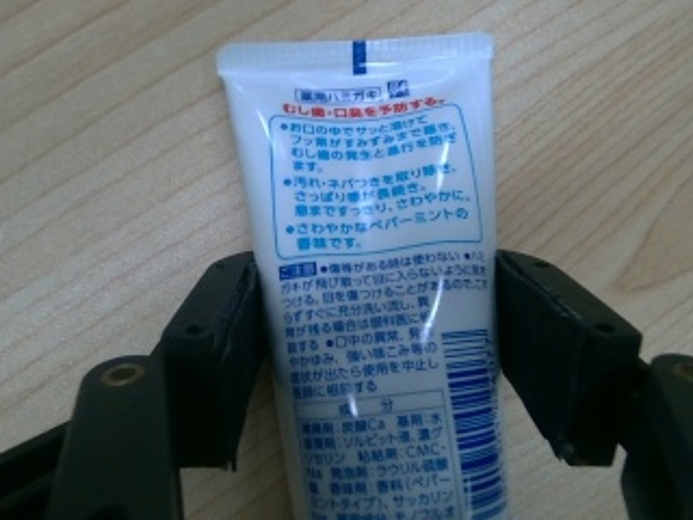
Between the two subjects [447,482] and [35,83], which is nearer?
[447,482]

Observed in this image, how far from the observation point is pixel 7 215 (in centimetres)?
10.4

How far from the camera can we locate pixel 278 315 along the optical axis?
0.08 metres

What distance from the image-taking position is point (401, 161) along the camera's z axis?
0.09 meters

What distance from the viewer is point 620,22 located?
11.9 cm

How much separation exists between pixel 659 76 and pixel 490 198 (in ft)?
0.22

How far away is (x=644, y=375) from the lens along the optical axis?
0.07 meters

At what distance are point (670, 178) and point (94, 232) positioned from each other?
0.14 metres

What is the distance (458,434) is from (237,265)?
0.05 m

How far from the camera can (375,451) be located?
0.253ft

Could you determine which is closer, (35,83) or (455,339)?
(455,339)

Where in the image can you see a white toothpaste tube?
(371,269)

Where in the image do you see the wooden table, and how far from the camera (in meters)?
(31, 163), 0.105 meters

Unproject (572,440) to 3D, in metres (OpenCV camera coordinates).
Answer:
(0.035, 0.028, 0.073)

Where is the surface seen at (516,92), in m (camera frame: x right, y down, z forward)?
(0.041, -0.041, 0.116)

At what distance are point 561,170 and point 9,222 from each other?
13.1 centimetres

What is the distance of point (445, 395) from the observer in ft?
0.26

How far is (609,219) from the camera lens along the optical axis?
4.63 inches
